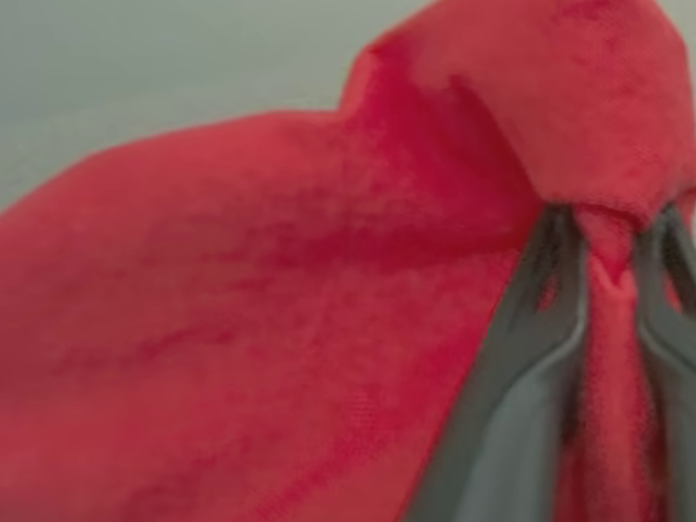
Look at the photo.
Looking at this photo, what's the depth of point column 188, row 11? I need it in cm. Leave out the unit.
65.1
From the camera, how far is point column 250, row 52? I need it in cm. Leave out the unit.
70.0
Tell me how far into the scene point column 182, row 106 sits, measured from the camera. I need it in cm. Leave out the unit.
36.5
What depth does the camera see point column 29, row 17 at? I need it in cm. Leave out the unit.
59.7
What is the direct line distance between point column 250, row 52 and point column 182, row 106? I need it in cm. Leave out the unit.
35.4
